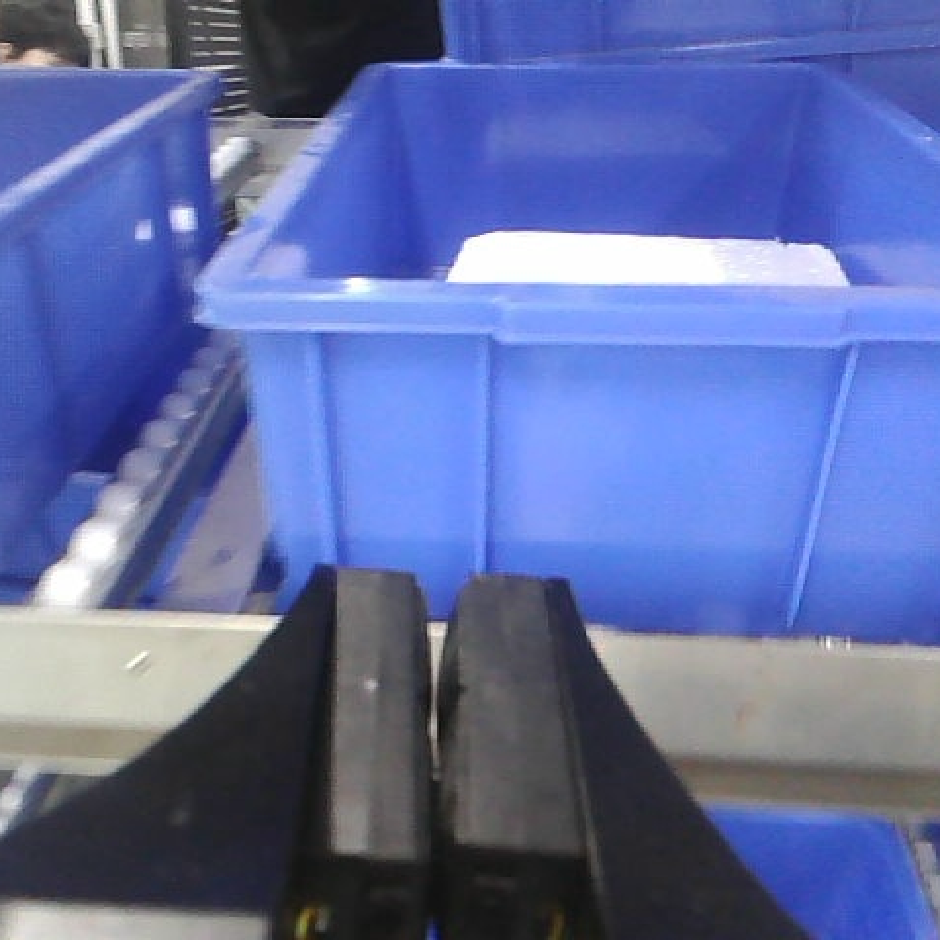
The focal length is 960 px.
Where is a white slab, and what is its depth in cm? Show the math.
Position in the image: (651, 259)
Edge pixels: (457, 256), (839, 264)
Span in the image = √((839 - 457)² + (264 - 256)²) = 382 px
True span ≈ 23.8 cm
Depth = focal length · true span / span in the image = 960 · 23.8 / 382 = 59.8 cm
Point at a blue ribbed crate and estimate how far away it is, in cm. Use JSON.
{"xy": [629, 449], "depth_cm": 39.3}
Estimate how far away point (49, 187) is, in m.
0.484
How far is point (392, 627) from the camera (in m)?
0.105
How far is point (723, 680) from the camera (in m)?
0.425
